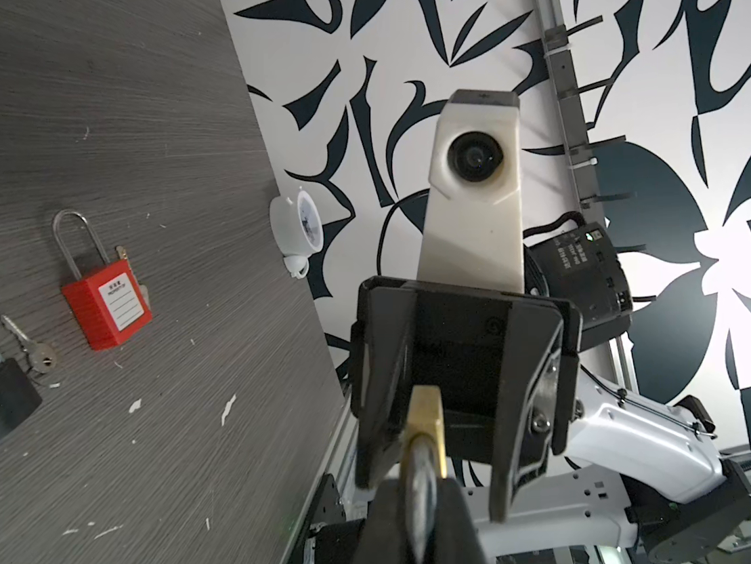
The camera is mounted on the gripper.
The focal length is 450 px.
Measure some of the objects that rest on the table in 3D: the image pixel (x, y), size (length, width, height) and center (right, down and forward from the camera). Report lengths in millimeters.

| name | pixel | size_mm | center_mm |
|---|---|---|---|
| red padlock | [109, 305] | [85, 34, 21] | [-187, -5, 319] |

